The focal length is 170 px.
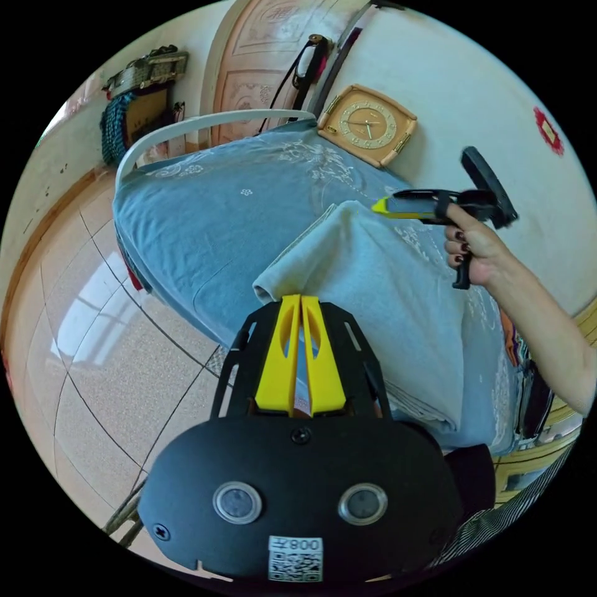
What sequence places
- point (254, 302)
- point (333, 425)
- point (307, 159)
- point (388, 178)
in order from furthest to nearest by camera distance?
point (388, 178)
point (307, 159)
point (254, 302)
point (333, 425)

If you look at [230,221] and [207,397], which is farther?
[207,397]

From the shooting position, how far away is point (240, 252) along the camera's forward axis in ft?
1.490

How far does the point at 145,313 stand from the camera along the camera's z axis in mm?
1172

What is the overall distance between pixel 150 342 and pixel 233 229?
4.380ft

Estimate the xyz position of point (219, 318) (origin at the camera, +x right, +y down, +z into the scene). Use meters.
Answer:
(-0.208, 0.034, 0.414)

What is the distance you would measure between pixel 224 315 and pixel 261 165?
0.729 metres

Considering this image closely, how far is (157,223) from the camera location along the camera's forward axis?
0.398 meters

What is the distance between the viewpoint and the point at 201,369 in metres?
1.183

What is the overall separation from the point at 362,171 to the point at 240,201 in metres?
1.025

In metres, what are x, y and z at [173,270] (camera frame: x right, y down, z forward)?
(-0.347, -0.092, 0.397)

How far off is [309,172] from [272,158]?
0.208m

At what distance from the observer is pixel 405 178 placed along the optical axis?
127.6 cm

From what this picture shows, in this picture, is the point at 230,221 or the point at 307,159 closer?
the point at 230,221

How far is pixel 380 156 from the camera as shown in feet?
3.530

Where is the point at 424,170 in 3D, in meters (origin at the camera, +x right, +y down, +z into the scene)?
(1.163, -1.266, 1.106)

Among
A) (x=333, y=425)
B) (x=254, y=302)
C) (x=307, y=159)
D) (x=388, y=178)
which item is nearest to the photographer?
(x=333, y=425)

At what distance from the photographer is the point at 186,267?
401 millimetres

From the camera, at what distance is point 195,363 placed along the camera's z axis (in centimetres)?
118.7

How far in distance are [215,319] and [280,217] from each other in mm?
392

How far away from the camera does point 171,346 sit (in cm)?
117.1

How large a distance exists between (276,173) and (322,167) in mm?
348

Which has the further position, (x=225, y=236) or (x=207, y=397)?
(x=207, y=397)
